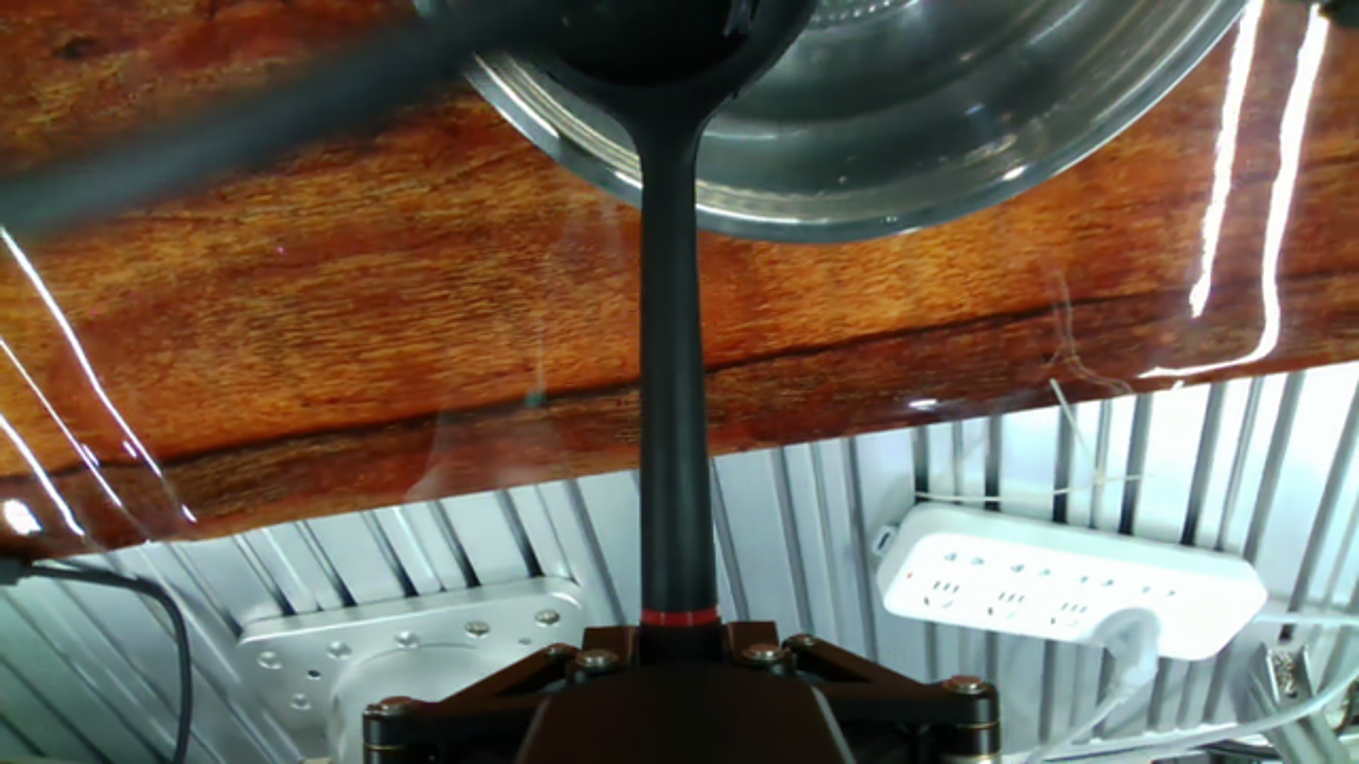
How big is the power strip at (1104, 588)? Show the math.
Real span ≈ 24.3 cm
Edges: (887, 554), (1256, 613)
Apparent span = √((1256 − 887)² + (613 − 554)²) = 374 px
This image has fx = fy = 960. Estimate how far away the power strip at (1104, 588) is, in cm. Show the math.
Depth = focal length × real span ÷ apparent span = 960 × 24.3 ÷ 374 = 62.4 cm
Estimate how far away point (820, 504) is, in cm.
57.0
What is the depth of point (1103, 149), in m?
0.436
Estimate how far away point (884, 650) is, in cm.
65.8
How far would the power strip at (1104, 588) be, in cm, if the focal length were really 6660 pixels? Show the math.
Depth = focal length × real span ÷ apparent span = 6660 × 24.3 ÷ 374 = 432.7 cm
